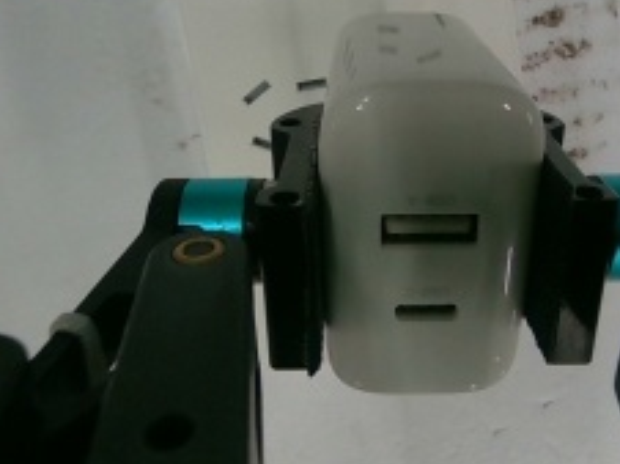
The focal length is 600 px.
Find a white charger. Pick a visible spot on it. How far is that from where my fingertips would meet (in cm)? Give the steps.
Where the fingertips would meet: pixel (400, 190), depth ≈ 11.2 cm
White charger: pixel (432, 127), depth ≈ 8.3 cm
Ahead = object depth - fingertip depth = 8.3 - 11.2 = -2.9 cm
Right of the fingertips ≈ 0.2 cm
Down from the fingertips ≈ -1.0 cm
Total distance = √(ahead² + right² + down²) = √((-2.9)² + 0.2² + (-1.0)²) = 3.1 cm
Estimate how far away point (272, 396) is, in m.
0.194
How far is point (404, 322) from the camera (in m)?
0.094
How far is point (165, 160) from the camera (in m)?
0.182
